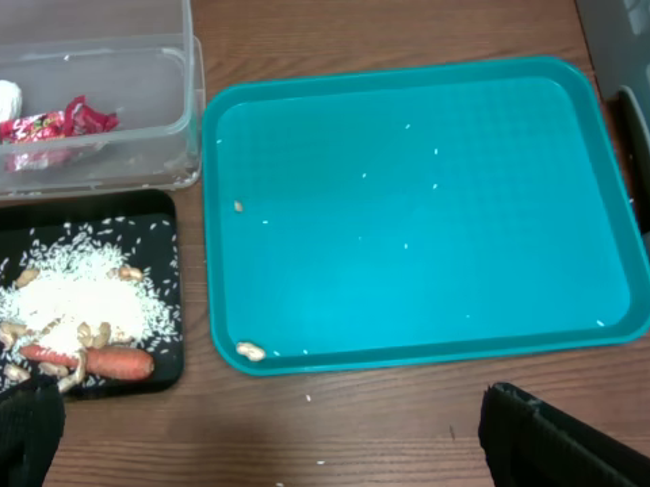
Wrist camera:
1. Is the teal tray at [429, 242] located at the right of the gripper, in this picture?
yes
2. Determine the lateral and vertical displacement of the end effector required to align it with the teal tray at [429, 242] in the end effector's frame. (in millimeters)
153 right / 117 down
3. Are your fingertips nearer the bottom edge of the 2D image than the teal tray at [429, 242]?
yes
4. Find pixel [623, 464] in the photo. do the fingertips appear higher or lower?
higher
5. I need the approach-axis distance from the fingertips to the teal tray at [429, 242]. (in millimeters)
320
